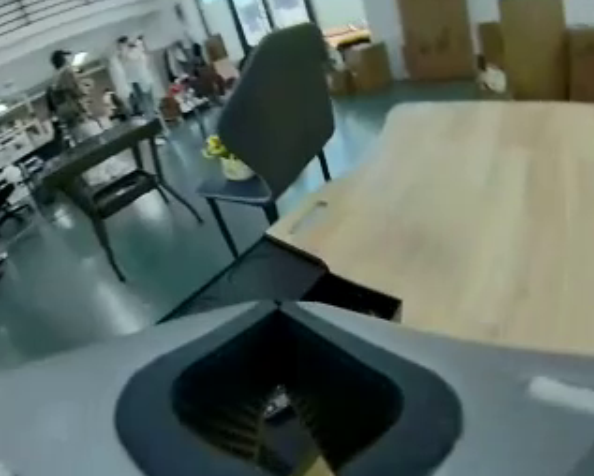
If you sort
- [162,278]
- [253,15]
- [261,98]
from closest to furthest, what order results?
[261,98] → [162,278] → [253,15]

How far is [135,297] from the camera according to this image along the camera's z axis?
129.7 centimetres

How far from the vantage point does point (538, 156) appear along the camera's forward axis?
1.688ft

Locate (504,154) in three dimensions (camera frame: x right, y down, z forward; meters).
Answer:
(0.485, -0.166, 0.562)

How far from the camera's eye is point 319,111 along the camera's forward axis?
0.78 meters

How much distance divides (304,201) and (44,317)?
167.9 cm

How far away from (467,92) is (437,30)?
2.256ft

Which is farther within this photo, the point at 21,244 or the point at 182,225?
the point at 21,244

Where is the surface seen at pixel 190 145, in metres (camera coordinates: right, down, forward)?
(-1.280, -1.071, 3.096)

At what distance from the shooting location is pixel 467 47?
2.06 m

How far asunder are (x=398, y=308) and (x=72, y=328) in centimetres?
155.3

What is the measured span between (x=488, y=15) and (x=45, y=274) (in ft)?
13.71

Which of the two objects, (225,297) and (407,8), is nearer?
(225,297)

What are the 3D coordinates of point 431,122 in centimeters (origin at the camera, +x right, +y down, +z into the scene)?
(42.7, -33.8, 78.8)

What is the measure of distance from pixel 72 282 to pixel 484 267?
6.652ft

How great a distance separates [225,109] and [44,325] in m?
1.62

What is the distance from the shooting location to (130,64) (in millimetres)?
2830

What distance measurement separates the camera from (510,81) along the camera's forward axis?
1912mm

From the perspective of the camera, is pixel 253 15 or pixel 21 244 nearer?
pixel 21 244

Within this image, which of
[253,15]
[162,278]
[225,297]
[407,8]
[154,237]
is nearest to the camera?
[225,297]

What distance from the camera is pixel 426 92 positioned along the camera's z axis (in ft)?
7.71

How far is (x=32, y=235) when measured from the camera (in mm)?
2320

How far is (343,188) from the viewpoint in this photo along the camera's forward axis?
0.67 m
